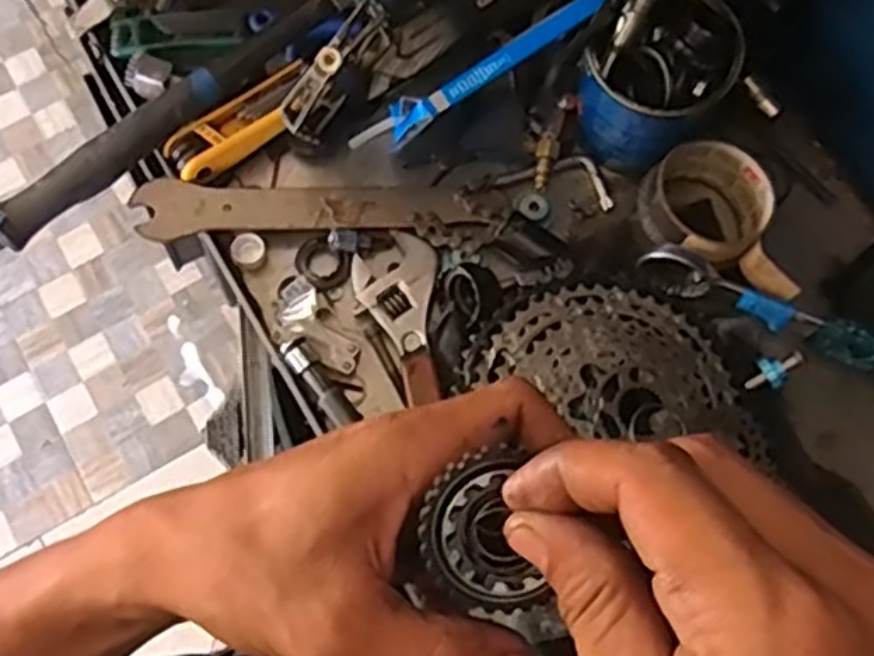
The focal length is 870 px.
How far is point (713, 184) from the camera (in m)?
0.58
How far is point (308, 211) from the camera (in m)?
0.61
